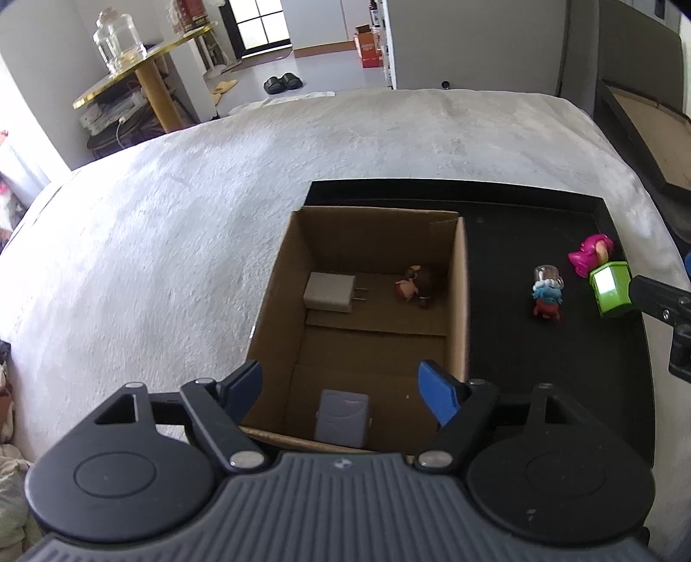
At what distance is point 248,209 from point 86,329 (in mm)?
313

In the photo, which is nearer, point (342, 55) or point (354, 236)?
point (354, 236)

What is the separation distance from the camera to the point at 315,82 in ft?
5.57

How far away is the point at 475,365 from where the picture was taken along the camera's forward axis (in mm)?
265

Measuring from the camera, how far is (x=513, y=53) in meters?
1.04

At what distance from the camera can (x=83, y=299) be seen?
409mm

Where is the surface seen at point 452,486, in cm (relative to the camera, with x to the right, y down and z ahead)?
(2.2, 3.8, 5.1)

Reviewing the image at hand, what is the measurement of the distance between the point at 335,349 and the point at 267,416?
88 mm

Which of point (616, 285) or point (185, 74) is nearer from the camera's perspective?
point (616, 285)

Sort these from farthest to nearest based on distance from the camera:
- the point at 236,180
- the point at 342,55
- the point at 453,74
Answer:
the point at 342,55, the point at 453,74, the point at 236,180

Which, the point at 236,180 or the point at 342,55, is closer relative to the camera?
the point at 236,180

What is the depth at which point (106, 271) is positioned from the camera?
1.418 feet

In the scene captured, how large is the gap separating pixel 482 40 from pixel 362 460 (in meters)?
1.64

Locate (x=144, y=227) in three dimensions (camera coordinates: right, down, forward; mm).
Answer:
(-339, -106, 475)

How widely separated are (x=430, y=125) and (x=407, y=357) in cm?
41.7

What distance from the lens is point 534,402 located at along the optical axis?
78 millimetres

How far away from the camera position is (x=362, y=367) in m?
0.28

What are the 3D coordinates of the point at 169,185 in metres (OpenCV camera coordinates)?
(-0.328, -0.196, 0.532)

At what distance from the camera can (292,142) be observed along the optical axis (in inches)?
20.72

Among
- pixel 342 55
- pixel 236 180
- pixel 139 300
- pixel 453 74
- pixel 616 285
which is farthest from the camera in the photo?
pixel 342 55

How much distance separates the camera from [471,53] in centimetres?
109.8

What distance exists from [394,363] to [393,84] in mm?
1610

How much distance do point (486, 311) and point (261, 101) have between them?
1.85 meters
